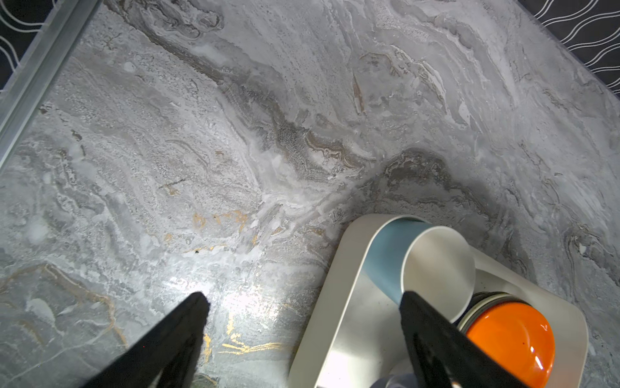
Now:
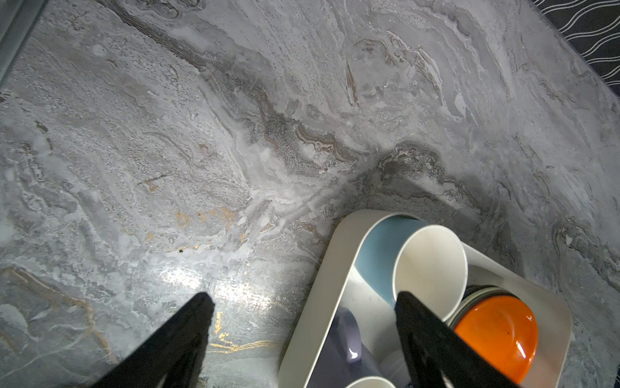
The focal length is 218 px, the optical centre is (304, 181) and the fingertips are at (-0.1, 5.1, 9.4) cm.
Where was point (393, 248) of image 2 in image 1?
[400, 249]
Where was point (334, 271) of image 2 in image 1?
[343, 273]
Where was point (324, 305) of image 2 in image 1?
[333, 307]
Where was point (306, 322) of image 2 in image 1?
[315, 324]
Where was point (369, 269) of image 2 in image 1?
[378, 272]
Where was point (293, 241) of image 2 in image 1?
[302, 244]
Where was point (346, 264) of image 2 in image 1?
[354, 267]
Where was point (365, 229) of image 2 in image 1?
[372, 231]
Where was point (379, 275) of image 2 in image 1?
[387, 278]
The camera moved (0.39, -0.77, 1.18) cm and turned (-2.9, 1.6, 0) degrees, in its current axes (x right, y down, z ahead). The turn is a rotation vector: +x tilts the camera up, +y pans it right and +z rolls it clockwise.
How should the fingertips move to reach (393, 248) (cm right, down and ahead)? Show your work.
Match in image 1: (400, 249)
Lens distortion: small, but non-square pixels can throw off triangulation
Depth by eye ≈ 18.3 cm
Right of the camera ≈ 7.5 cm
Down from the camera ≈ 5.2 cm
From the fingertips = (right, down, depth) − fingertips = (7.5, 5.2, 18.3) − (-0.1, 5.1, 9.4) = (7.6, 0.1, 8.9) cm
Would the fingertips close on that exact spot? no
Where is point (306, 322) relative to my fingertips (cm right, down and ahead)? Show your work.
Match in image 1: (315, 324)
Lens distortion: small
Without the rotation = (315, 324) rotated by (2.9, -1.6, 0) degrees = (309, 309)
Parallax in y = 309 − 322 = -13 px
Pixels from centre = 309 − 181 = 128 px
Depth = (focal length × move down − pixels from centre × move ahead) ÷ parallax = (218 × (-0.77) − 128 × 1.18) ÷ (-13) = (-167.86 − 151.04) ÷ (-13) = -318.9 ÷ (-13) = 24.5 cm
Right of the camera ≈ 0.2 cm
Down from the camera ≈ 14.9 cm
From the fingertips = (right, down, depth) − fingertips = (0.2, 14.9, 24.5) − (-0.1, 5.1, 9.4) = (0.3, 9.8, 15.1) cm
Would the fingertips close on that exact spot? no
